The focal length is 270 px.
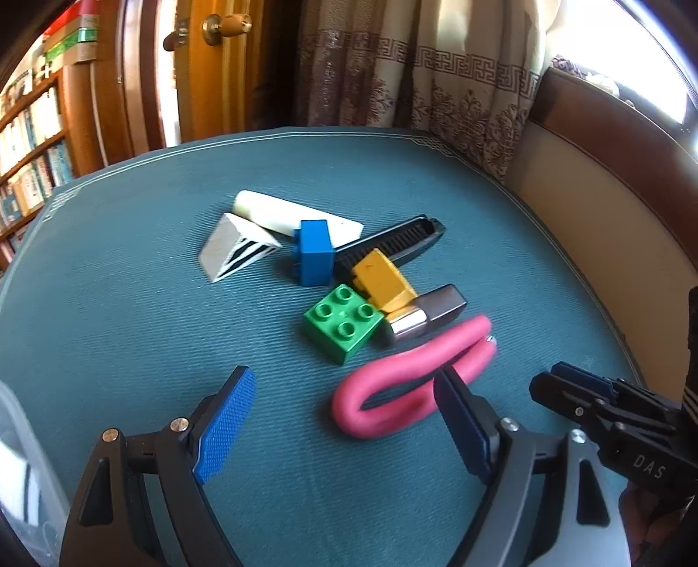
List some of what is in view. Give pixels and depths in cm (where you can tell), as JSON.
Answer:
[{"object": "green brick", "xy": [343, 321], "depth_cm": 13.5}, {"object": "clear container", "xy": [18, 471]}]

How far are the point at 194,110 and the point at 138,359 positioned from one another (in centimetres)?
44.1

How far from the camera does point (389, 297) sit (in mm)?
144

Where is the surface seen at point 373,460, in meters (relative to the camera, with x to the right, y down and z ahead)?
(0.014, 0.079, 0.113)

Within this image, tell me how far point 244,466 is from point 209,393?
4.3cm

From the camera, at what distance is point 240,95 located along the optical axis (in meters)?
0.46

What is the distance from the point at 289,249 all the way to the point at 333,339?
87 millimetres

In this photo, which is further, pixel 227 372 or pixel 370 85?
pixel 370 85

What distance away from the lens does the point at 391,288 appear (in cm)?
14.5

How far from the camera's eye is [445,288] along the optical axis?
16.3 cm

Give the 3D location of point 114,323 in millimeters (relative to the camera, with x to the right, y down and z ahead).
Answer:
(-157, 17, 132)

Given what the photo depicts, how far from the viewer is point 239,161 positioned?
0.910 ft

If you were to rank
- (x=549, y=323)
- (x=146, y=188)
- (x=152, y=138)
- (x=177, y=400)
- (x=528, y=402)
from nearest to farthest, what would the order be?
1. (x=177, y=400)
2. (x=528, y=402)
3. (x=549, y=323)
4. (x=146, y=188)
5. (x=152, y=138)

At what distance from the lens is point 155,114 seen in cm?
119.1

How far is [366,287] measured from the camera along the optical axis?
152mm

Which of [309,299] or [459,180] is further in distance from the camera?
[459,180]

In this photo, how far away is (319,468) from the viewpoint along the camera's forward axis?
4.24 inches

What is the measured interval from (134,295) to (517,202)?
461 mm
